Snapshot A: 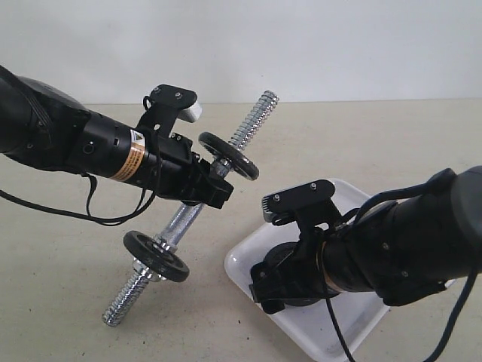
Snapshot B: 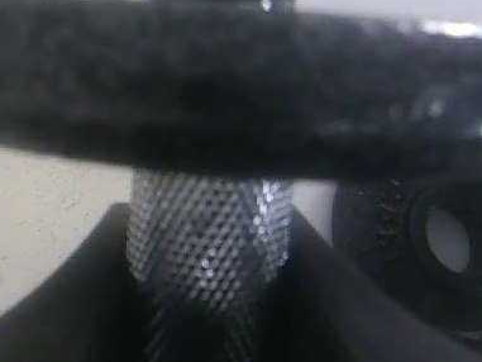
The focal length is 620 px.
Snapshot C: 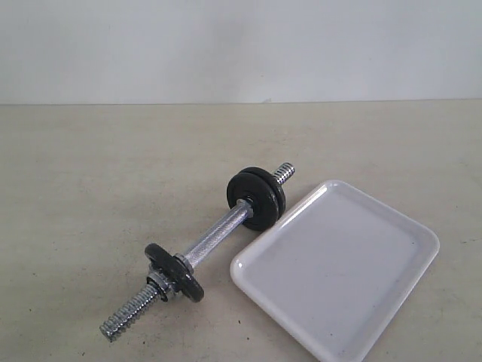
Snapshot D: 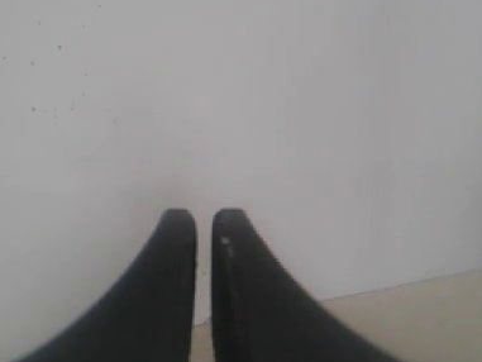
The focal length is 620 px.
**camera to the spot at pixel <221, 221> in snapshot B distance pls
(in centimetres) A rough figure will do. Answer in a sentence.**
The camera is separated from the spot at pixel <221, 221> in snapshot B by 9 cm.

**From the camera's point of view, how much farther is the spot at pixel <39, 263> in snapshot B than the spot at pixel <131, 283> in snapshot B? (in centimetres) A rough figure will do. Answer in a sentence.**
Relative to the spot at pixel <131, 283> in snapshot B, the spot at pixel <39, 263> in snapshot B is further back by 13 cm.

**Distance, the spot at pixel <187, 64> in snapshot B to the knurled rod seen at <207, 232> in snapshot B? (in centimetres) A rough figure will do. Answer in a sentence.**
The direct distance between the spot at pixel <187, 64> in snapshot B and the knurled rod seen at <207, 232> in snapshot B works out to 3 cm.

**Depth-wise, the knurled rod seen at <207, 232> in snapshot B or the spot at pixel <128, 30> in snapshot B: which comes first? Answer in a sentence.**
Between the knurled rod seen at <207, 232> in snapshot B and the spot at pixel <128, 30> in snapshot B, the one that comes first in depth is the spot at pixel <128, 30> in snapshot B.

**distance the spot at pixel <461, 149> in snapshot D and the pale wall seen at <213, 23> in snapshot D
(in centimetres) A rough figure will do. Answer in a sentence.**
The actual distance between the spot at pixel <461, 149> in snapshot D and the pale wall seen at <213, 23> in snapshot D is close to 44 cm.

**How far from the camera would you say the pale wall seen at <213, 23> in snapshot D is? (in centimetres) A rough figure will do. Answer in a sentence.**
The photo places the pale wall seen at <213, 23> in snapshot D at a depth of 72 cm.

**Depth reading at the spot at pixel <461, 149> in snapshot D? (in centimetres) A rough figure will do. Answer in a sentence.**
The spot at pixel <461, 149> in snapshot D has a depth from the camera of 94 cm.

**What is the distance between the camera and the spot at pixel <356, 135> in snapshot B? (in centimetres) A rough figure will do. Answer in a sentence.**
The spot at pixel <356, 135> in snapshot B lies at roughly 7 cm from the camera.

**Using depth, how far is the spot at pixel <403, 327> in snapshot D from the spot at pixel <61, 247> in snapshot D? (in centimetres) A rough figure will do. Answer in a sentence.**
The direct distance between the spot at pixel <403, 327> in snapshot D and the spot at pixel <61, 247> in snapshot D works out to 44 cm.

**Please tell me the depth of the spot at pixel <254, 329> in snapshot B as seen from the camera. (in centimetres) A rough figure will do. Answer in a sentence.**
The spot at pixel <254, 329> in snapshot B sits 9 cm from the camera.

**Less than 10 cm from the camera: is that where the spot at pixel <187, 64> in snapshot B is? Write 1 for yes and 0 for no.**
1

